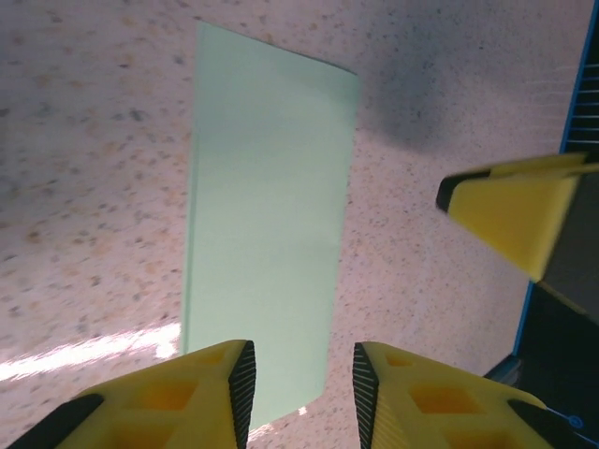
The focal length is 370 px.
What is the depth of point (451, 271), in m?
0.34
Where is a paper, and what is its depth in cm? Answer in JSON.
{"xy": [273, 130], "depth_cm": 17.0}
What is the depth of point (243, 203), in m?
0.17
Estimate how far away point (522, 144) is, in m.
0.41
